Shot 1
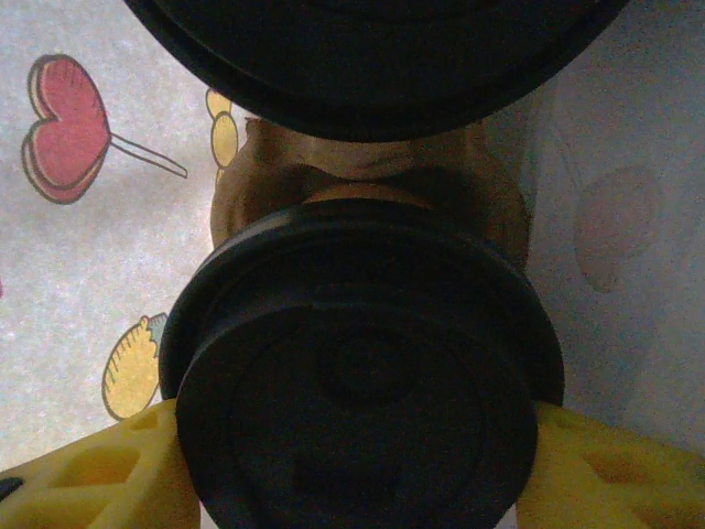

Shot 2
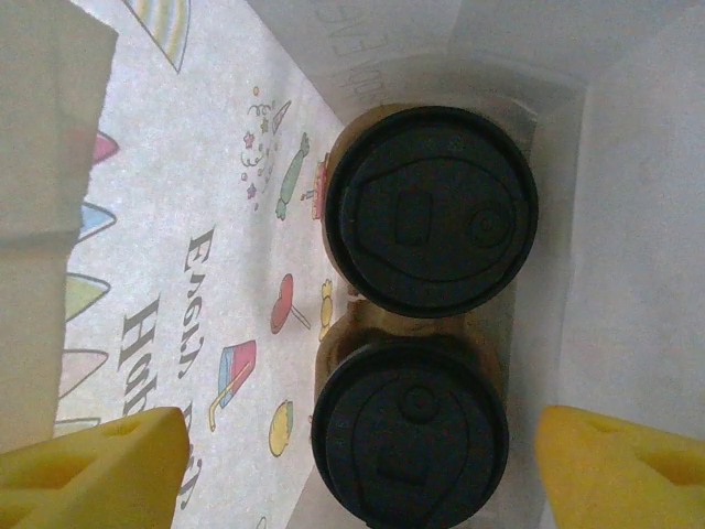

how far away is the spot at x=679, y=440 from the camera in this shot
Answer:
approximately 0.072 metres
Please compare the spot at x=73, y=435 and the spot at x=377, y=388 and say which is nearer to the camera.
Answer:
the spot at x=73, y=435
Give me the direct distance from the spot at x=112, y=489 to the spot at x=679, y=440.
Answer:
approximately 0.093 metres
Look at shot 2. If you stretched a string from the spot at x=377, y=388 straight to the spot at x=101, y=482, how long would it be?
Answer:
approximately 0.117 metres
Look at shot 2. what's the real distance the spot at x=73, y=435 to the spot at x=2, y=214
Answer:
approximately 0.040 metres
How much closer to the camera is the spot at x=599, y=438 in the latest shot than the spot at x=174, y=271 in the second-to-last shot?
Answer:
0.060 metres
